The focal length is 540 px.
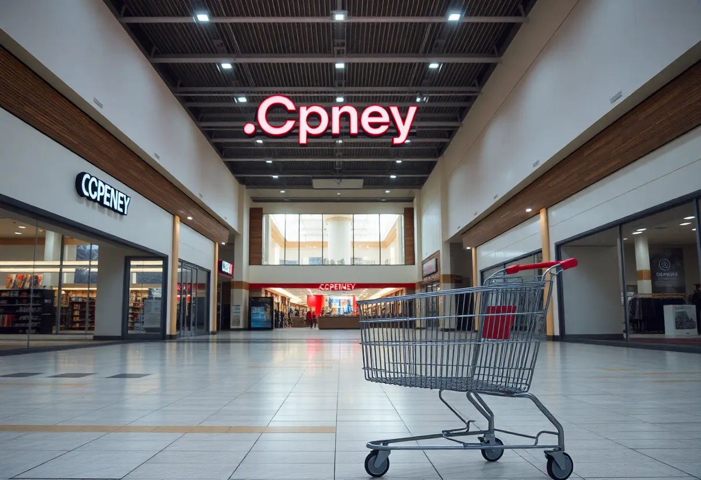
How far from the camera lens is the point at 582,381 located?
551cm

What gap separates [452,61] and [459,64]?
147 cm

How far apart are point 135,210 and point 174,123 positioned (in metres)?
3.03

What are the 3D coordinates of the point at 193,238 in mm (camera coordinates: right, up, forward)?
(-5491, 50, 18844)

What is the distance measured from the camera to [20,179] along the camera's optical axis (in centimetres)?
831

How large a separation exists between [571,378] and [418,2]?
841cm

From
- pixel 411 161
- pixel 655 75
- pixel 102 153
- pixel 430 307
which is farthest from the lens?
pixel 411 161

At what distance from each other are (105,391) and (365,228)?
25.2m

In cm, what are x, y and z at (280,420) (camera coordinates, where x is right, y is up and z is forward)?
(-46, -120, 357)

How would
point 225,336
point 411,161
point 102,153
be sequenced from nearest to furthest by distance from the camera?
point 102,153 < point 225,336 < point 411,161

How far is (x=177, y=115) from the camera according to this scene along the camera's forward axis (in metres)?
15.3

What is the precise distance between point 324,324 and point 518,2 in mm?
22098

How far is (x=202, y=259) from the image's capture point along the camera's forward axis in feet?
66.3

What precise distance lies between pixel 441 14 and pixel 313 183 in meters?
14.2

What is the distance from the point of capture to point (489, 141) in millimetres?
15648

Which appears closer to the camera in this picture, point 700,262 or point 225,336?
point 700,262

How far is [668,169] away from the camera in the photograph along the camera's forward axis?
8.38m

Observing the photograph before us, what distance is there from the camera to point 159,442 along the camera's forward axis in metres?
2.91

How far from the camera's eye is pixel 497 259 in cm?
1752

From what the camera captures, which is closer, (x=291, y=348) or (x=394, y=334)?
(x=394, y=334)

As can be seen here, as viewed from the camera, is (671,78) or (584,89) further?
(584,89)

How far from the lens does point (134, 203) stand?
43.7ft

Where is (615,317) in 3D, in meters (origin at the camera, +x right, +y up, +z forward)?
(6.24, -1.81, 12.68)
